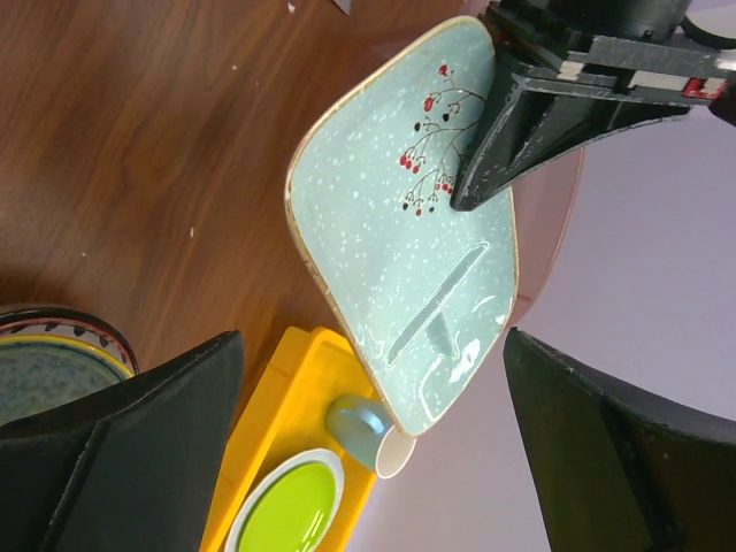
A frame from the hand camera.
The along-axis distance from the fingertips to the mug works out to 0.146 m.
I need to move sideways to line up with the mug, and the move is 0.021 m to the left.
